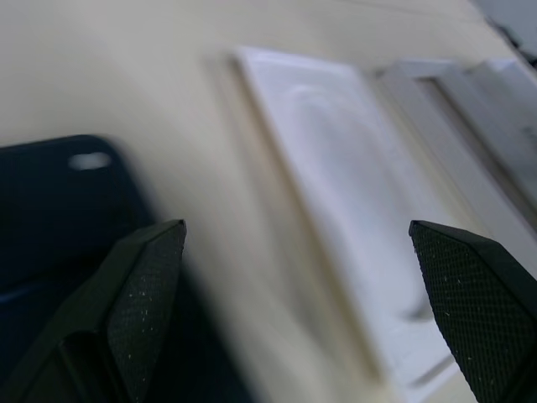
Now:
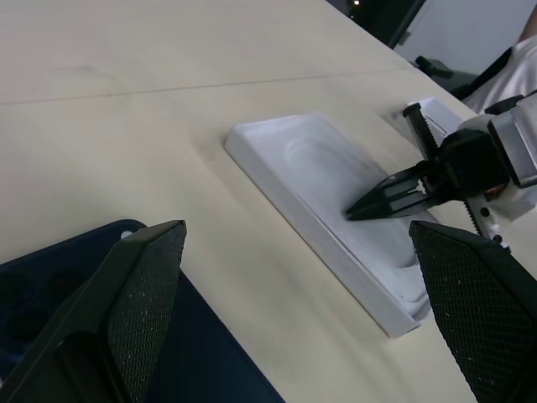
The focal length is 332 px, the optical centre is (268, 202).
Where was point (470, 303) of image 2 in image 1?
on the gripper
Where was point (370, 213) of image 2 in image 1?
moved
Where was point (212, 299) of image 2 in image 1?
[222, 276]
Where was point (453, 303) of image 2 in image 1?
on the gripper
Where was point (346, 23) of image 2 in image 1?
out of view
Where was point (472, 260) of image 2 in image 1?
on the gripper
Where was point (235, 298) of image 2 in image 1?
[253, 279]
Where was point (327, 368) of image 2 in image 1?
[360, 390]
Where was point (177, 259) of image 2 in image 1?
on the gripper
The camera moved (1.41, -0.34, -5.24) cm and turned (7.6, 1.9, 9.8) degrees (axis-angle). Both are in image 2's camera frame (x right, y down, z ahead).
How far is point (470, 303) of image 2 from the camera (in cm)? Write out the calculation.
Same point in image 1: it moves with the camera, so can't triangulate
Estimated depth: about 7.2 cm
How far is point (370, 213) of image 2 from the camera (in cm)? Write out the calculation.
Same point in image 1: it moved, so can't triangulate
Estimated depth: about 23.2 cm
